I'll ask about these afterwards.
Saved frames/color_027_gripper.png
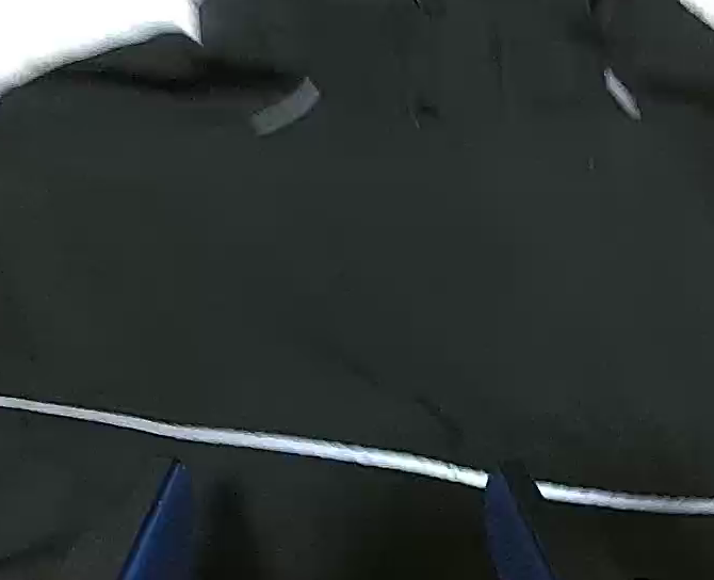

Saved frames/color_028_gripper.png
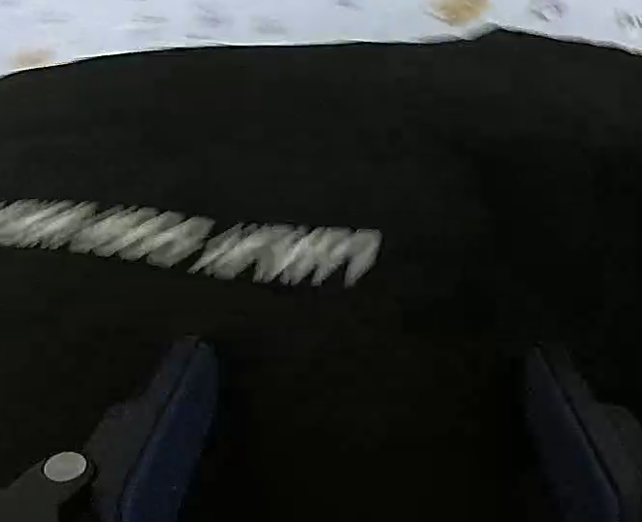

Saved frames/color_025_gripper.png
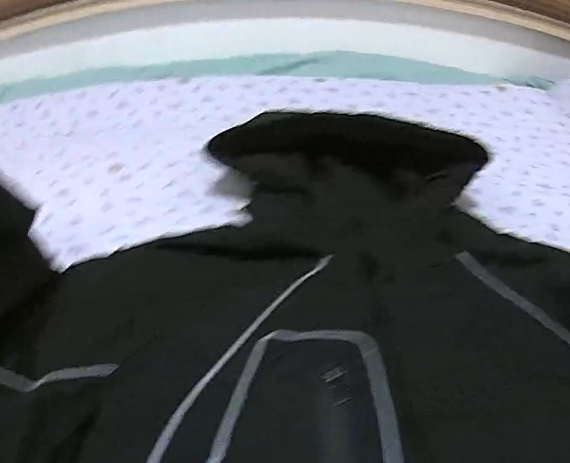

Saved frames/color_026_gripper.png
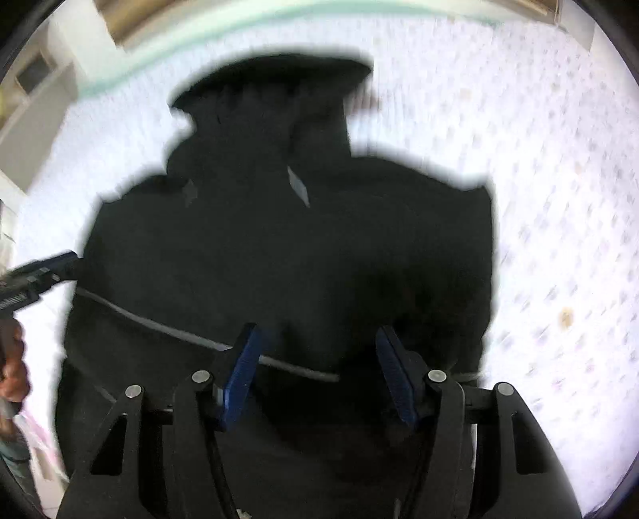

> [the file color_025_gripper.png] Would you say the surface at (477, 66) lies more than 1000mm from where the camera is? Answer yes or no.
no
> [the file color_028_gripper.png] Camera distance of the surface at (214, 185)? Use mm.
149
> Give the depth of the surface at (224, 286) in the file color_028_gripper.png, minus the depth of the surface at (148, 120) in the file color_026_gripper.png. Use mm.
-236
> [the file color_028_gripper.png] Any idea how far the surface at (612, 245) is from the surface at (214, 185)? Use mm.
103
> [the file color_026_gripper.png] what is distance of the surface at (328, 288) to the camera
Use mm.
176
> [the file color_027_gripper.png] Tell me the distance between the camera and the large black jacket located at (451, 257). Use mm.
190
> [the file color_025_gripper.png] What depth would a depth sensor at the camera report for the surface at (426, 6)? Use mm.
759
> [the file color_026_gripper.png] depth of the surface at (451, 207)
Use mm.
182
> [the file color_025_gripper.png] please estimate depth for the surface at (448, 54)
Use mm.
810
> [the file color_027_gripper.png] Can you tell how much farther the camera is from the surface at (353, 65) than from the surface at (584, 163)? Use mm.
41
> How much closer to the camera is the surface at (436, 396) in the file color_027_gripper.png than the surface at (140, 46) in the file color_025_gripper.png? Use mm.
630
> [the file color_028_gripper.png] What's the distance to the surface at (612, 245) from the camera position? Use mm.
139
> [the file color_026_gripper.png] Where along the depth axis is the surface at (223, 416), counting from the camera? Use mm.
65
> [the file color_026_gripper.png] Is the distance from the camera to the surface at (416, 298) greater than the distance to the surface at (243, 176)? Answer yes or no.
no
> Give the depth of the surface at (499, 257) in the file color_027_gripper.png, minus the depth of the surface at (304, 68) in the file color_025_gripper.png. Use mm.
-613
